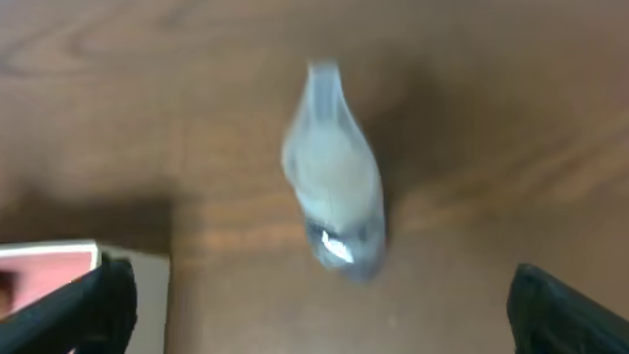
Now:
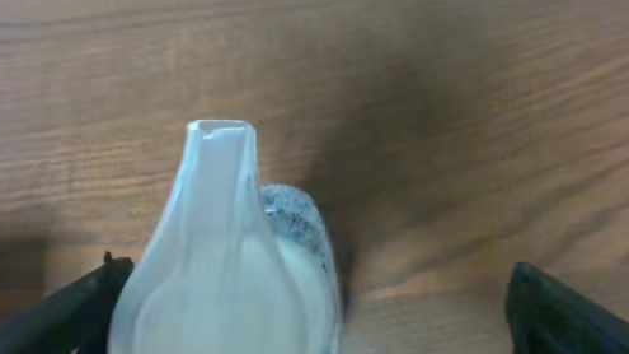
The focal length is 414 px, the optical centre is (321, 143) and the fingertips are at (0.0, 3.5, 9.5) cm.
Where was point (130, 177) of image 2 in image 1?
[230, 153]
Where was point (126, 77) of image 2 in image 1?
[222, 82]
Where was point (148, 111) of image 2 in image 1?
[240, 106]
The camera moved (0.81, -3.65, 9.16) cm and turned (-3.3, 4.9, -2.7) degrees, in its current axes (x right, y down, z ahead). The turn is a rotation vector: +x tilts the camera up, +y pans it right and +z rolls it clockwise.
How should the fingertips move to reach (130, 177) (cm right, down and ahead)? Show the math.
In image 1: (230, 153)
Lens distortion: small
Corrected for the turn = (230, 153) rotated by (3.3, -4.9, 2.7) degrees = (192, 124)
Parallax in x = 192 - 130 = 62 px
Pixels from centre = 192 - 321 = -129 px
Depth = (focal length * move right - pixels from centre * move ahead) / parallax = (414 * 0.81 - (-129) * 9.16) / 62 = (335.34 - (-1181.64)) / 62 = 1516.98 / 62 = 24.5 cm
Right of the camera = (x - centre x) * depth / focal length = (130 - 321) * 24.5 / 414 = -11.3 cm
Down from the camera = (y - centre y) * depth / focal length = (177 - 143) * 24.5 / 414 = 2.0 cm
From the fingertips = (right, down, depth) - fingertips = (-11.3, 2.0, 24.5) - (0.0, 3.5, 9.5) = (-11.3, -1.5, 15.0) cm
Between the fingers? no
